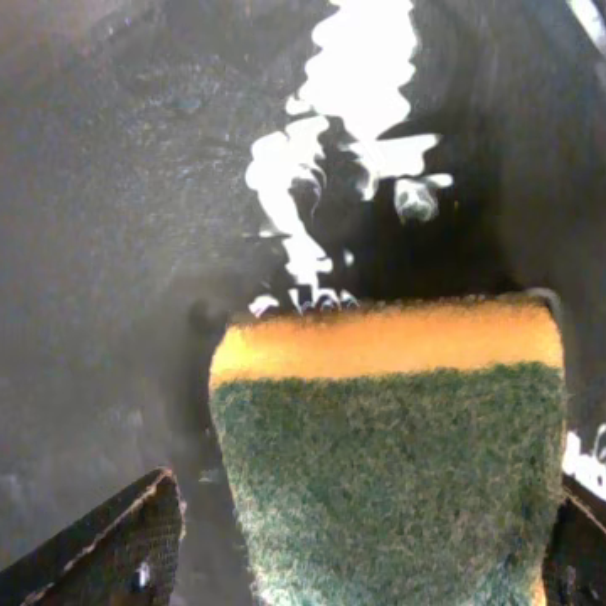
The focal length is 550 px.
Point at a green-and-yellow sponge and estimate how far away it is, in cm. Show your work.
Position in the image: (386, 440)
Endpoints: (221, 449), (563, 449)
Size in pixels = 563 − 221 = 342 px
Physical size ≈ 5.2 cm
Distance from the camera = focal length × physical size / size in pixels = 550 × 5.2 / 342 = 8.4 cm
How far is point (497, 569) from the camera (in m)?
0.085
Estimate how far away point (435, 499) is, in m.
0.083
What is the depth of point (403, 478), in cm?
8.3
